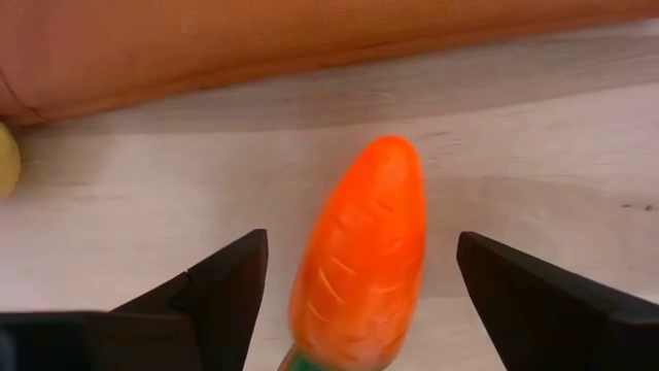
What is the current distance between the fingertips and the orange carrot?
=> 0.012 m.
